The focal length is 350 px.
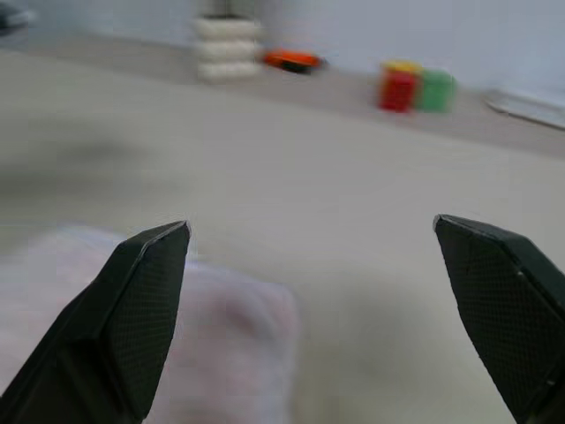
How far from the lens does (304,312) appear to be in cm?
17.1

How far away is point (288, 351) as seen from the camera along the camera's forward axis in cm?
15.1

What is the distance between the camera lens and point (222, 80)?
505 mm

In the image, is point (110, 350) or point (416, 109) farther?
point (416, 109)

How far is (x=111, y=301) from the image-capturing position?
61 millimetres

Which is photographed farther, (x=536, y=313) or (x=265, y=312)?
(x=265, y=312)

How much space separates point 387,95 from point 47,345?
17.08 inches

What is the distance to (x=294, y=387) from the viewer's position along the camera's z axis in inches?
5.59

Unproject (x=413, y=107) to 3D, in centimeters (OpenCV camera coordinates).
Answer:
(16.9, -13.3, 43.4)

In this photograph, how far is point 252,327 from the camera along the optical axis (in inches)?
6.32

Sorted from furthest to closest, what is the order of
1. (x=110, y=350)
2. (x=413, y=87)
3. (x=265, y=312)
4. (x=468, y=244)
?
(x=413, y=87), (x=265, y=312), (x=468, y=244), (x=110, y=350)

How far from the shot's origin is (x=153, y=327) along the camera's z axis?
7.4 cm

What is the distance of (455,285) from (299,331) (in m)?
0.09

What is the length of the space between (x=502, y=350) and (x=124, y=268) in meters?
0.08

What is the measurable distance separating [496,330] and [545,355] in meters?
0.01

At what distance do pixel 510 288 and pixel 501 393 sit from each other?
0.02 m

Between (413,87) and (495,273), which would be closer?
(495,273)

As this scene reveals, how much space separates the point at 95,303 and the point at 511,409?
8.2 cm

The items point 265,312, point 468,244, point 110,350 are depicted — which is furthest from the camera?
point 265,312

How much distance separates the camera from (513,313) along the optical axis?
67 millimetres

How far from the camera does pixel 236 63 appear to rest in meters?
0.50

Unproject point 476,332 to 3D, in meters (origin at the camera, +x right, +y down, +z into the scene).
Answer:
(0.046, 0.028, 0.081)

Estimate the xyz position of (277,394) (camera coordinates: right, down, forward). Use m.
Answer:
(0.000, 0.071, 0.135)
